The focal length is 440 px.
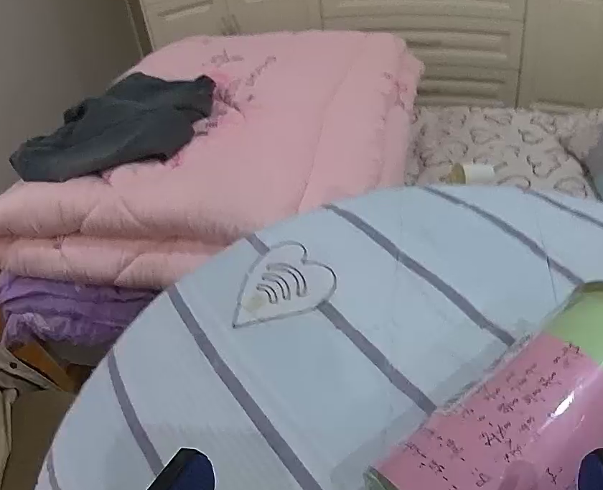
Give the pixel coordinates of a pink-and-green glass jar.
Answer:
(518, 435)

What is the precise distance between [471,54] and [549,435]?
5.682ft

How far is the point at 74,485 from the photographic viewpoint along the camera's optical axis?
0.642ft

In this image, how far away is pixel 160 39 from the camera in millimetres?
1787

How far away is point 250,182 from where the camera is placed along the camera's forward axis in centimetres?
68.6

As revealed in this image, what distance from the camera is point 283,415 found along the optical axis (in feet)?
0.666

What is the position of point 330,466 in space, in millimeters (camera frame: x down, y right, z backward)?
(98, 10, -179)

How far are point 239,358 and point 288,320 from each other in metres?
0.035

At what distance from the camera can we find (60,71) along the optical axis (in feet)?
7.881

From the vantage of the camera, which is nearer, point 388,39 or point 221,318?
point 221,318

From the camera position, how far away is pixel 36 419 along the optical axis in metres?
0.583

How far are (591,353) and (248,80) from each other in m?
0.977

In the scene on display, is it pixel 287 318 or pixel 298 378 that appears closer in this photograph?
pixel 298 378

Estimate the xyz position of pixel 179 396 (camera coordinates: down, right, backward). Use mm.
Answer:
(78, -68, -224)

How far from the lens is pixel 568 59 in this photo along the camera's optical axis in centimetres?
140.9

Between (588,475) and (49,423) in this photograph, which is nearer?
(588,475)

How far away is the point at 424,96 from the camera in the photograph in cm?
171.2

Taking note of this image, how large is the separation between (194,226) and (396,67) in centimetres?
71.4
